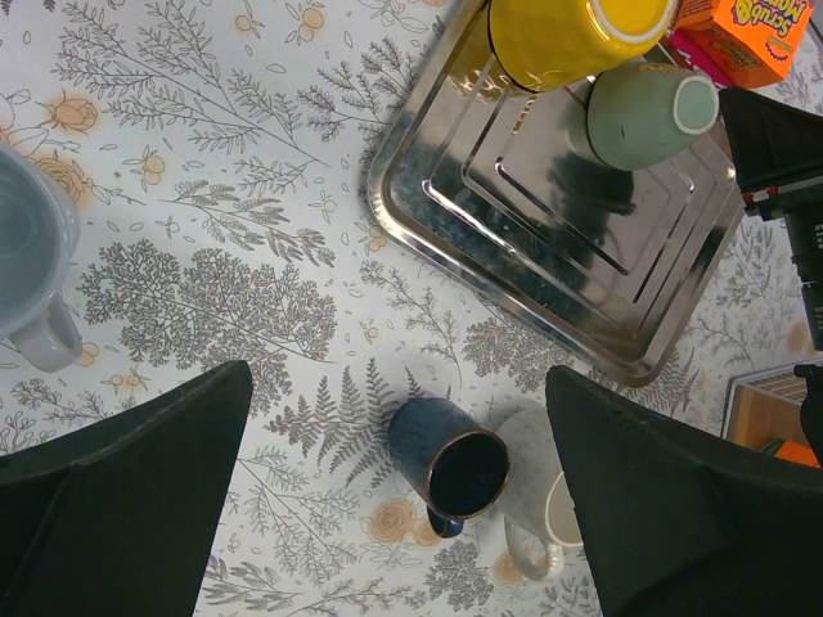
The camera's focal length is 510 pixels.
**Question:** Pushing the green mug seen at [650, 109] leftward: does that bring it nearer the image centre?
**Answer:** yes

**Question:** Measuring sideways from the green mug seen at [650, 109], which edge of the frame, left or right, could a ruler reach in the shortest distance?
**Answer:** right

